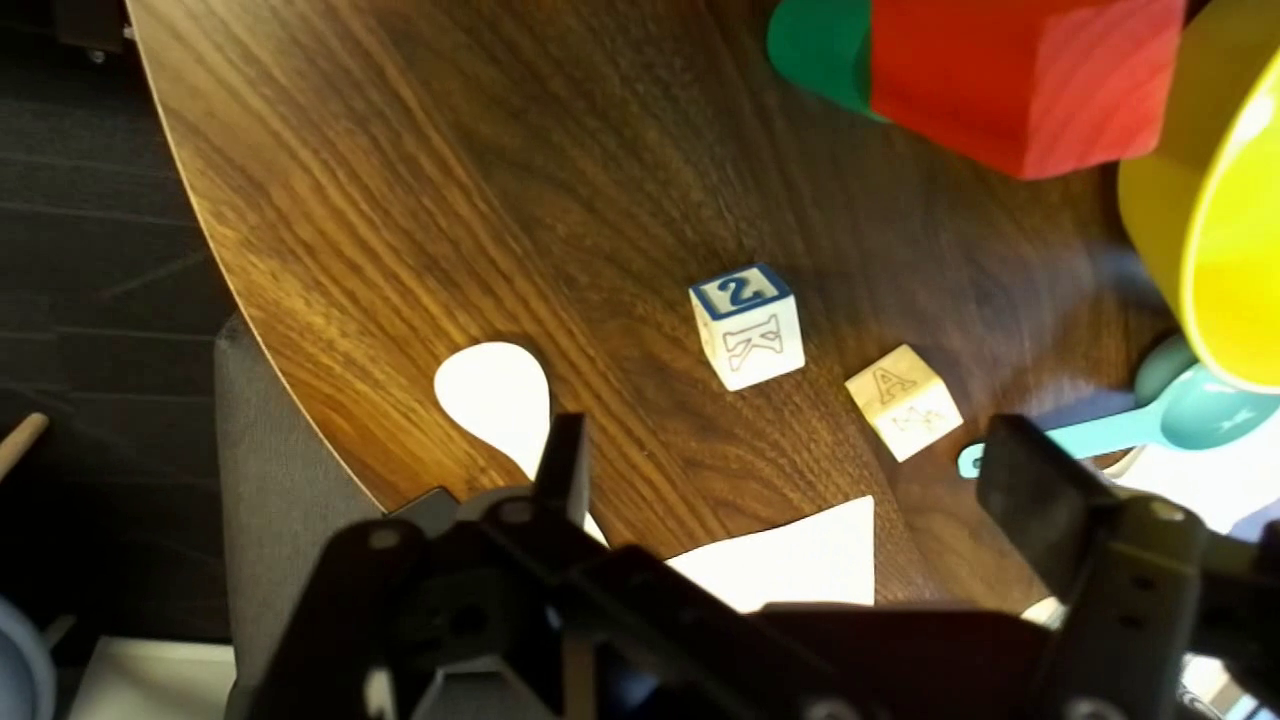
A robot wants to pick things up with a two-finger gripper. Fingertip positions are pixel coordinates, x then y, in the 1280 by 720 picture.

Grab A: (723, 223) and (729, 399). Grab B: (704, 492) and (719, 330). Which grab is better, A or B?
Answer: A

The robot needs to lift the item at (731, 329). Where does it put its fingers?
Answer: [[670, 337], [801, 293]]

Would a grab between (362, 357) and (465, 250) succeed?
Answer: No

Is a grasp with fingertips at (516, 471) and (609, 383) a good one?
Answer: No

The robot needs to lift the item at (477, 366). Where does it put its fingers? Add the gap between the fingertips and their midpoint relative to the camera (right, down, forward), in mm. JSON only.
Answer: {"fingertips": [[447, 440], [557, 332]], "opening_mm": 61, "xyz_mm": [-54, 9, 273]}

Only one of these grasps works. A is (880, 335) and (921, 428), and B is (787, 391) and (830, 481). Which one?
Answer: A

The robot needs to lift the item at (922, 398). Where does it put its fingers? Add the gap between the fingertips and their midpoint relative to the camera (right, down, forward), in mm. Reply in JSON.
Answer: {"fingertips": [[838, 428], [943, 353]], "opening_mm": 54, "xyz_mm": [104, 12, 313]}

